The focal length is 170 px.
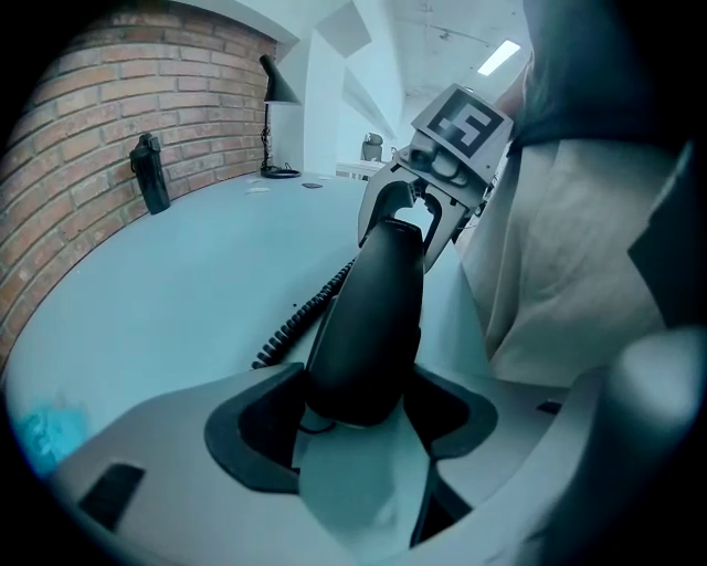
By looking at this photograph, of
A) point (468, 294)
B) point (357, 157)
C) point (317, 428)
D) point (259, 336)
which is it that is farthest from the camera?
point (357, 157)

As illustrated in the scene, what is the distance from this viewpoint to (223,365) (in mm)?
99

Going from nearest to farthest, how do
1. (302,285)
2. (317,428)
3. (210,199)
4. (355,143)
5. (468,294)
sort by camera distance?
1. (317,428)
2. (302,285)
3. (468,294)
4. (210,199)
5. (355,143)

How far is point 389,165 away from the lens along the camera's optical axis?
17.7 centimetres

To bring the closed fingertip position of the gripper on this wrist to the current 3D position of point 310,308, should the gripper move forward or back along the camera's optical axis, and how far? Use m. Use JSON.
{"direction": "forward", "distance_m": 0.032}

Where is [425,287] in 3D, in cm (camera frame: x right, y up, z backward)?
(9.0, -0.7, -19.7)

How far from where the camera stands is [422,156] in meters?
0.14

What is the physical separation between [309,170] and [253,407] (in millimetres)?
961

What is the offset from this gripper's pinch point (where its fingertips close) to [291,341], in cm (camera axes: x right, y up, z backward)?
(-5.6, 0.7, -1.3)

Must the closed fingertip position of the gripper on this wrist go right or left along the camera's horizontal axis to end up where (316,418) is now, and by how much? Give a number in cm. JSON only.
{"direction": "left", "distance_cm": 3.3}

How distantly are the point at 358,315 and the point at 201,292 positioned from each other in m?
0.17

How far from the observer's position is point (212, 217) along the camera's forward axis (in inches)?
10.48

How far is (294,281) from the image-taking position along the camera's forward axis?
0.572 feet

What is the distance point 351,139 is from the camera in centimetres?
161.6

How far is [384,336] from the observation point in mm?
102

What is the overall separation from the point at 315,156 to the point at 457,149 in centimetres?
87.9

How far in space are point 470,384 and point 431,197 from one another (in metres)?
0.18

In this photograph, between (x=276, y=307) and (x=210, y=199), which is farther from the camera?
(x=210, y=199)

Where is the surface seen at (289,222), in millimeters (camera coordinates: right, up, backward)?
(-110, 104, -273)

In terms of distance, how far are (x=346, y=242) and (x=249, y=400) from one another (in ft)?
0.73

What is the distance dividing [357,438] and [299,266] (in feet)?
0.57

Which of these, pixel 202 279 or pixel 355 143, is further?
pixel 355 143

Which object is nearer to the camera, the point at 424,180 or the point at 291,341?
the point at 291,341

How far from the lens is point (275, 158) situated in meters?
0.70

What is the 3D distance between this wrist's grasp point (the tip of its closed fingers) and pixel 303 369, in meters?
0.04

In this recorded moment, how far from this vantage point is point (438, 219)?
0.17 metres

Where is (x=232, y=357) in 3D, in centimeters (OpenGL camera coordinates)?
(-9.2, -5.8, -10.5)
